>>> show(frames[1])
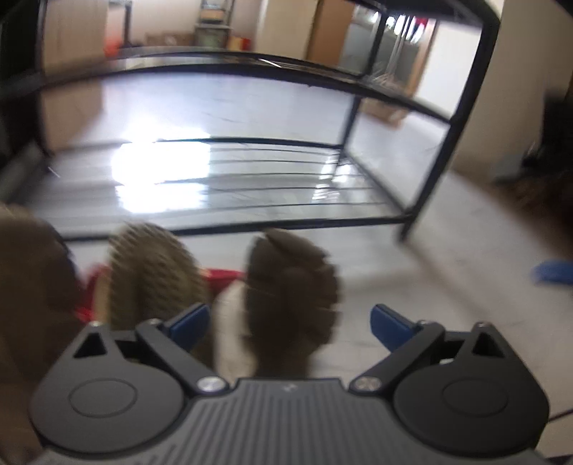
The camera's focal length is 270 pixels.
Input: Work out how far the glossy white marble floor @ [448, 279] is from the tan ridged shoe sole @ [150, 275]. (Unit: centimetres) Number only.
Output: 48.3
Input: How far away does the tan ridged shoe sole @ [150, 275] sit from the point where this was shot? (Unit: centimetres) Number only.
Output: 16.6
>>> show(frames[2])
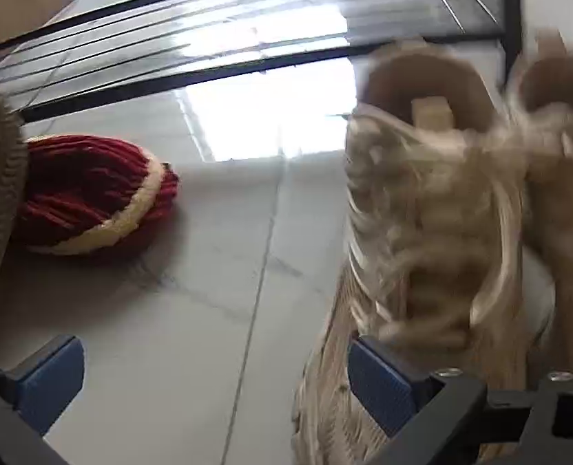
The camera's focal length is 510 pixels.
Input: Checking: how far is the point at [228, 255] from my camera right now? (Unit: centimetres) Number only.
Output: 30.8
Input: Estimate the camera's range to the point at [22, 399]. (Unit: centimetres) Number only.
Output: 8.5
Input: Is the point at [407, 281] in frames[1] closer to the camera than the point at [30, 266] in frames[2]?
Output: No
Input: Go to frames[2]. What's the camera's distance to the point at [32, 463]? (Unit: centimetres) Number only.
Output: 5.7
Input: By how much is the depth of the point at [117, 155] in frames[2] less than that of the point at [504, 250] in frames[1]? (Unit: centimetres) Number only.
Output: 26.8
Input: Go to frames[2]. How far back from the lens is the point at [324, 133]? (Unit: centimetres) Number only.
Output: 38.8
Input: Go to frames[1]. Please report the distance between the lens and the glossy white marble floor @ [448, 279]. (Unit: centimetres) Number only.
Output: 43.6
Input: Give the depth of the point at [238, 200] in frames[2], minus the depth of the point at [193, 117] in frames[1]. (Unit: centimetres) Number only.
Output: -43.8
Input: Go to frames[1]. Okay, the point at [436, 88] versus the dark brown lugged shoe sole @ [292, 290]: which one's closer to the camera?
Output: dark brown lugged shoe sole @ [292, 290]
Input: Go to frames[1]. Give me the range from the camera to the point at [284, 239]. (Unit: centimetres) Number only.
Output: 20.8
